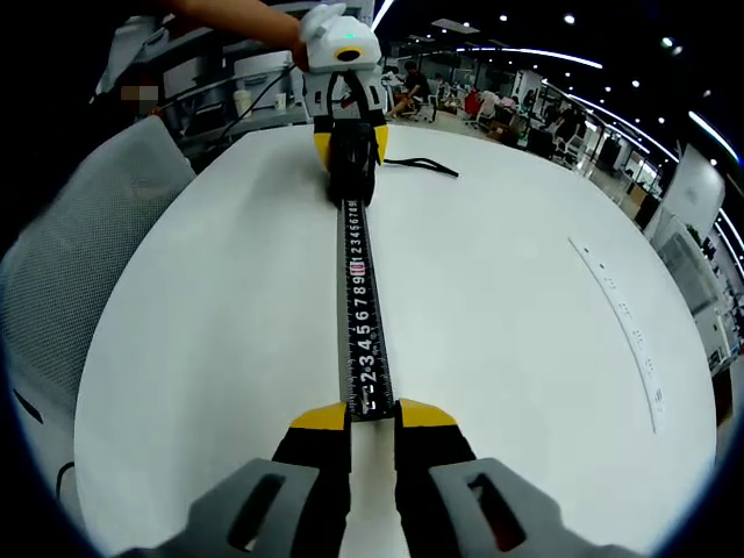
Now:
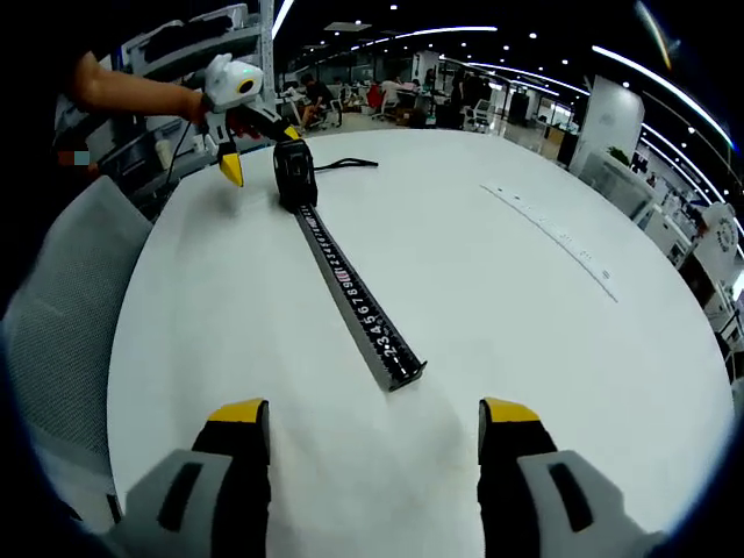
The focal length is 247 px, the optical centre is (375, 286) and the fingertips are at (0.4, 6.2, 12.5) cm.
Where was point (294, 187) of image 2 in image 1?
[346, 176]
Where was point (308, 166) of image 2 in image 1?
[368, 155]
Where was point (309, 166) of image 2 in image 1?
[370, 155]
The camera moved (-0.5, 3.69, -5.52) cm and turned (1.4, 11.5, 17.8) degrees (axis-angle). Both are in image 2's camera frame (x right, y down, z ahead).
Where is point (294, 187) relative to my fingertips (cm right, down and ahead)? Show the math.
Match in image 1: (346, 176)
Lens distortion: too large to triangulate
Depth by eye ~ 27.4 cm
Right of the camera ~ -9.9 cm
Down from the camera ~ -12.1 cm
Offset = (right, down, depth) - fingertips = (-9.9, -12.1, 27.4) - (0.4, 6.2, 12.5) = (-10.3, -18.3, 14.9) cm
If I closed now, would that point be between the fingertips? no
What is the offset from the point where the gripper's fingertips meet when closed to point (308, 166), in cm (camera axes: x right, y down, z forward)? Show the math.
Match in image 1: (368, 155)
Lens distortion: too large to triangulate
Depth by eye ~ 26.9 cm
Right of the camera ~ -8.2 cm
Down from the camera ~ -14.7 cm
Offset = (right, down, depth) - fingertips = (-8.2, -14.7, 26.9) - (0.4, 6.2, 12.5) = (-8.6, -20.9, 14.4) cm
If I closed now, would that point be between the fingertips? no
